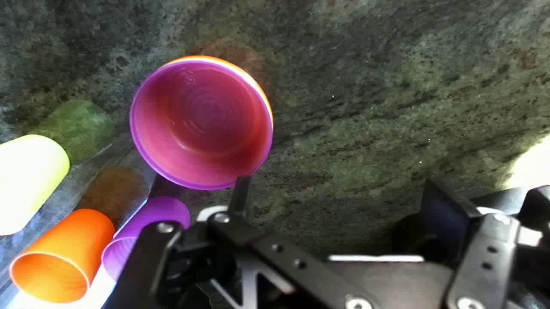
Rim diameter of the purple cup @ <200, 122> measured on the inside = 110 mm
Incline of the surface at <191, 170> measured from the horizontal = 84 degrees
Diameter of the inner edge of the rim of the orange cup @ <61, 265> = 68 mm
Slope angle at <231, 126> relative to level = 4 degrees
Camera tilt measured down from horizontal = 62 degrees
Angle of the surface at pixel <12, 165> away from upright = 10 degrees
